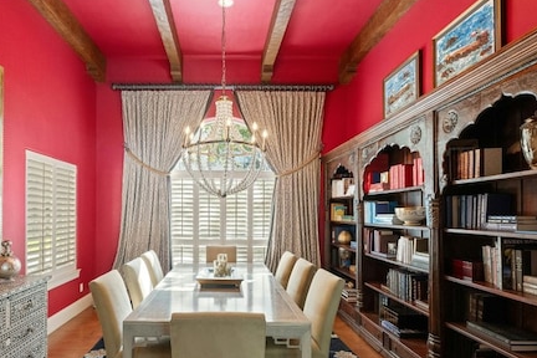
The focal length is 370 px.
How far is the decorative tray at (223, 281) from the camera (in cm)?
305.5
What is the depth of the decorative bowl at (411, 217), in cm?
318.5
